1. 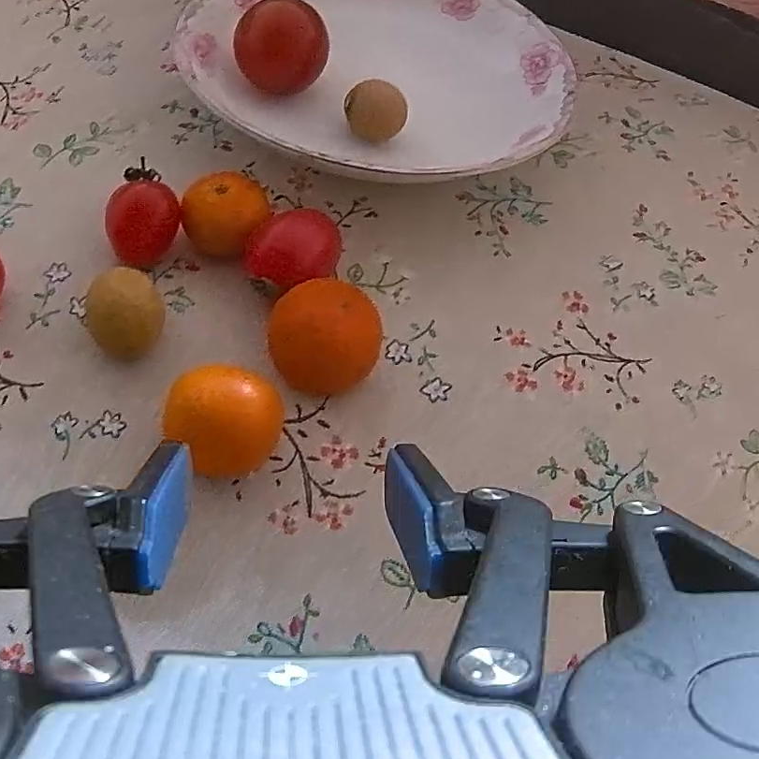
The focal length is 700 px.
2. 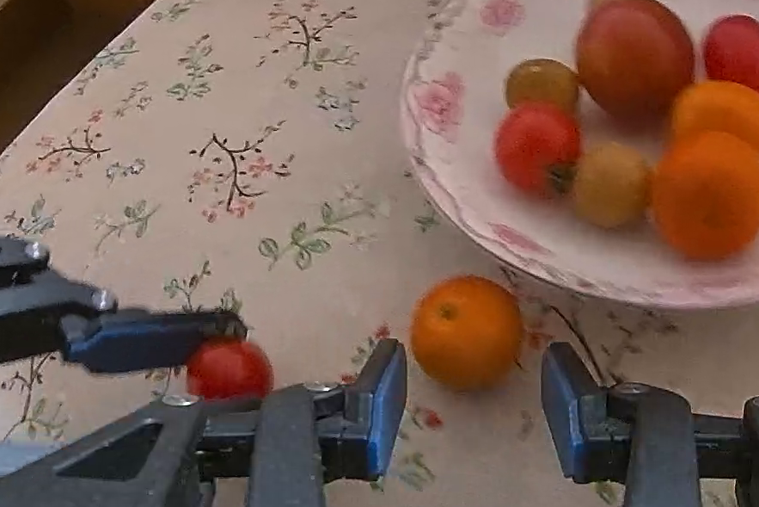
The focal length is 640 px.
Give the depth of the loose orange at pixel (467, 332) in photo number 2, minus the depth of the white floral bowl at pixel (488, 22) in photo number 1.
-0.16 m

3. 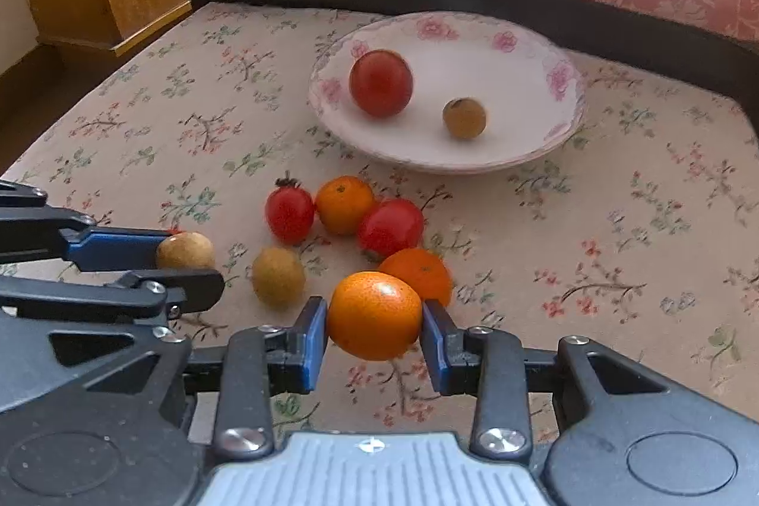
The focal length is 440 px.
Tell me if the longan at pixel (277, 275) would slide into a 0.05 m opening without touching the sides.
yes

